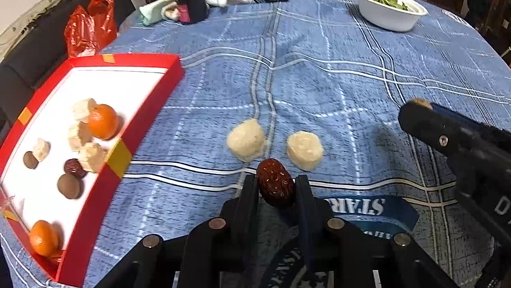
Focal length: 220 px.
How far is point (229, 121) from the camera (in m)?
0.192
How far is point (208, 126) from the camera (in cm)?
19.0
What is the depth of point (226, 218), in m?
0.085
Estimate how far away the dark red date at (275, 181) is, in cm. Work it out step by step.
Actual span ≈ 2.9 cm
Edges: (271, 158), (281, 208)
Span in the image = √((281 − 271)² + (208 − 158)²) = 51 px
Distance = focal length × actual span / span in the image = 220 × 2.9 / 51 = 12.5 cm
